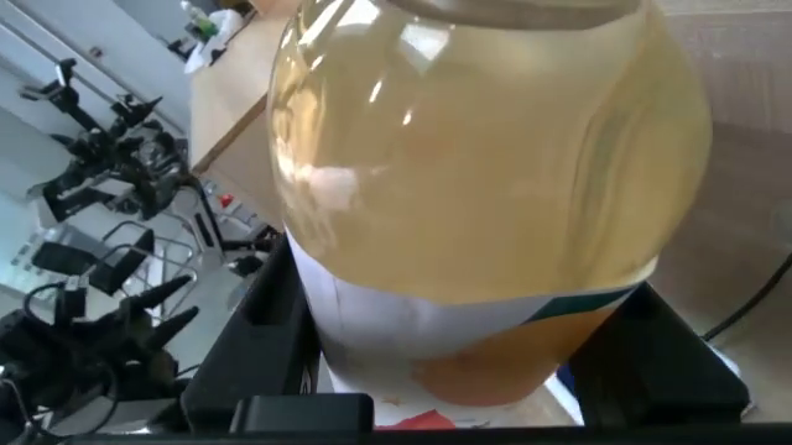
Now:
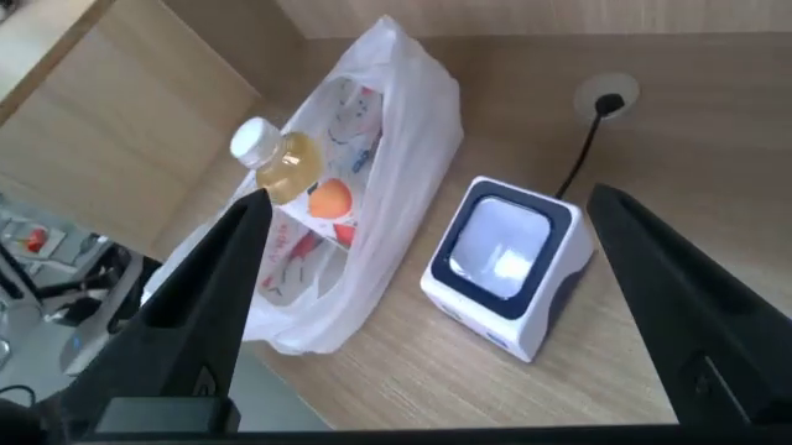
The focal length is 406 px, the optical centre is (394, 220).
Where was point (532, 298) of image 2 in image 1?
out of view
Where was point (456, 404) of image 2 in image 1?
out of view
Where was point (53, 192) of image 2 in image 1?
[252, 195]
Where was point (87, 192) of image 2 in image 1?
[274, 198]
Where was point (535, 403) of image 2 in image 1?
out of view
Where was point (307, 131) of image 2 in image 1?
hidden
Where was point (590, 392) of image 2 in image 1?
out of view
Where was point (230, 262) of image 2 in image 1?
on the gripper
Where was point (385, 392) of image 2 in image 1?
out of view
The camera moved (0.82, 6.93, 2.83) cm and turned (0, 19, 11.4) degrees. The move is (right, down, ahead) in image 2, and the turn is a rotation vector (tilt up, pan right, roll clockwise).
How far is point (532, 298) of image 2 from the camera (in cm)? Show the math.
In image 1: out of view, so can't triangulate
Estimated depth: about 28.1 cm
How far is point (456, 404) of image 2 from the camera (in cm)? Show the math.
In image 1: out of view, so can't triangulate
Estimated depth: about 32.3 cm
